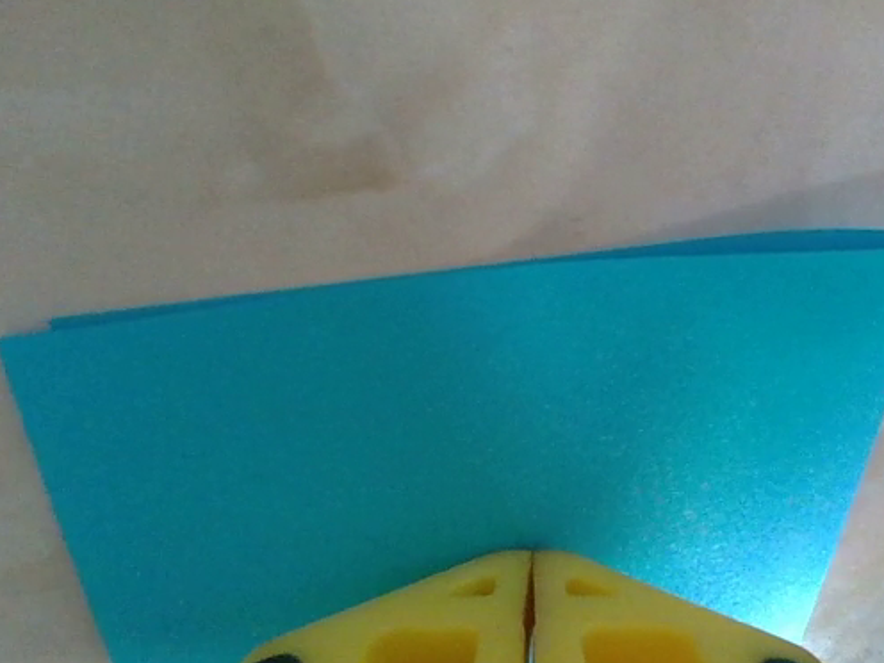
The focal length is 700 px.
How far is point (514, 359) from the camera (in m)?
0.075
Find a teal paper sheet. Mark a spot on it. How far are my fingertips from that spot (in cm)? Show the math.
Where the fingertips would meet: pixel (530, 584), depth ≈ 9.4 cm
Teal paper sheet: pixel (264, 460), depth ≈ 7.0 cm
Forward = object depth - fingertip depth = 7.0 - 9.4 = -2.4 cm
Right of the fingertips ≈ -2.7 cm
Down from the fingertips ≈ -2.1 cm
Straight-line distance = √(forward² + right² + down²) = √((-2.4)² + (-2.7)² + (-2.1)²) = 4.2 cm
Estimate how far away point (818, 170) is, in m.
0.082
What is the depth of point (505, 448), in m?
0.080
